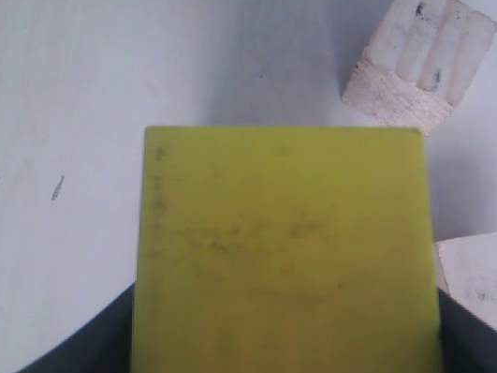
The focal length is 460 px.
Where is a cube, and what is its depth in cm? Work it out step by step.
Position in the image: (284, 266)
Endpoints: (138, 275), (434, 275)
Apparent size = 434 − 138 = 296 px
Real size ≈ 5.8 cm
Distance = focal length × real size ÷ apparent size = 460 × 5.8 ÷ 296 = 9.0 cm
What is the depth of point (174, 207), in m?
0.092
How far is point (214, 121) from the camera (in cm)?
25.4
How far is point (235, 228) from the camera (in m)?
0.090
